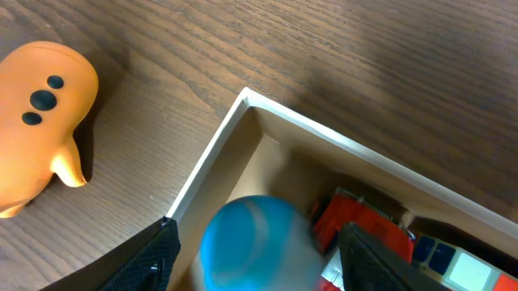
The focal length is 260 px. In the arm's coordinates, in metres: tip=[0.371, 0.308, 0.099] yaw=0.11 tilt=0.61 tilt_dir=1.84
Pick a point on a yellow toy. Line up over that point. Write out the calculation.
Yellow toy: pixel (49, 83)
Going straight down, the gripper lands at: (262, 230)
Error right in the picture ≈ -0.140 m
Error up in the picture ≈ 0.084 m
Picture right, in the arm's axes = (cos(yaw), sin(yaw)) = (cos(0.11), sin(0.11)) = (0.994, 0.110)
Picture up, in the arm's axes = (-sin(yaw), cos(yaw)) = (-0.110, 0.994)
Move = error right × picture right + error up × picture up = -0.140 × (0.994, 0.110) + 0.084 × (-0.110, 0.994) = (-0.148, 0.068) m
New position = tip + move = (0.371, 0.308) + (-0.148, 0.068) = (0.223, 0.376) m
Length of the move = √((-0.148)² + 0.068²) = 0.163 m
Lined up already (within 0.02 m)? 0.163 ≥ 0.02, so no
